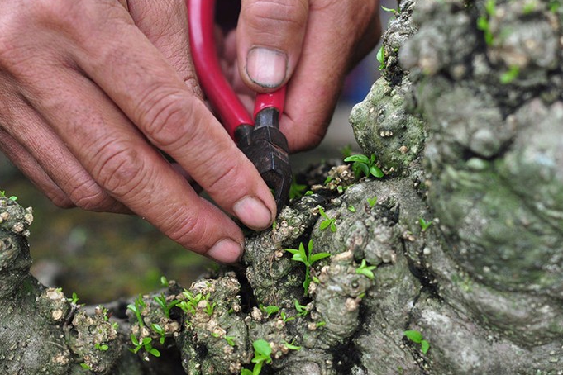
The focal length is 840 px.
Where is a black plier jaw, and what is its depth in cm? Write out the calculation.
Pixel: (268, 153)
Endpoints: (255, 116), (285, 204)
Size in pixels = √((285 − 255)² + (204 − 116)²) = 93 px
True size ≈ 3.4 cm
Distance from the camera = focal length × true size / size in pixels = 840 × 3.4 / 93 = 30.7 cm
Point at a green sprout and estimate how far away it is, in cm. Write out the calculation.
Pixel: (307, 261)
Endpoints: (307, 293), (308, 240)
Size in pixels = √((308 − 307)² + (293 − 240)²) = 53 px
True size ≈ 1.7 cm
Distance from the camera = focal length × true size / size in pixels = 840 × 1.7 / 53 = 26.9 cm
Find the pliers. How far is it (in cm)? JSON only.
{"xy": [226, 99], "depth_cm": 33.4}
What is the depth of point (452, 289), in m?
0.249
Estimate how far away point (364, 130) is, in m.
0.285
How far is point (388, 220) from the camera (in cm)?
26.2
